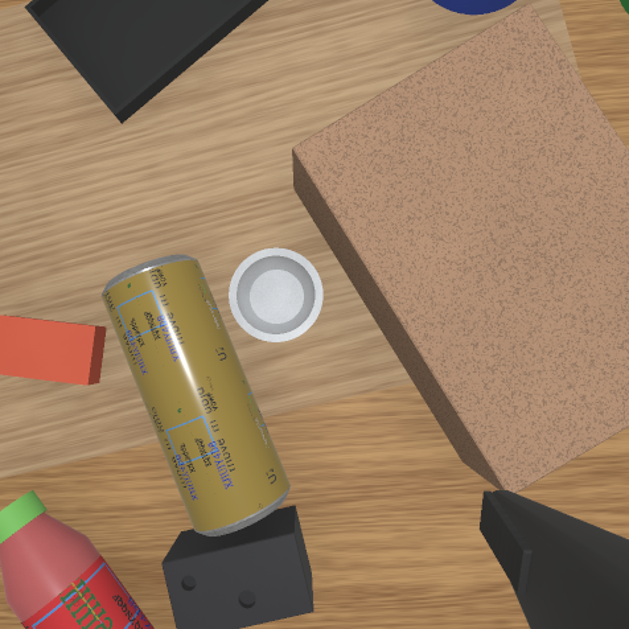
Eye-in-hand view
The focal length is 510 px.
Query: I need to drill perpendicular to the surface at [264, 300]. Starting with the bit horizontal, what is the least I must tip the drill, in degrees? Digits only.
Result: 90
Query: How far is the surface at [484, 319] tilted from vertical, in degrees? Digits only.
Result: 90
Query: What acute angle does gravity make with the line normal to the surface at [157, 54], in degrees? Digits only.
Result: 0
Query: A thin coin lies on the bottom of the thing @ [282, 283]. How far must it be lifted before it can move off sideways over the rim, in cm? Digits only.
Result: 1
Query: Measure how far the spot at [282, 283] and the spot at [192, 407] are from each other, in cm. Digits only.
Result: 9
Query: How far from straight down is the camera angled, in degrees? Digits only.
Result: 3
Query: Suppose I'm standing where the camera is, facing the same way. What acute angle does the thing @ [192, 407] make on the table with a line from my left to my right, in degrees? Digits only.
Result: 67
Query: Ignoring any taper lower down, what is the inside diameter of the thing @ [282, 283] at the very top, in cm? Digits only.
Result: 4
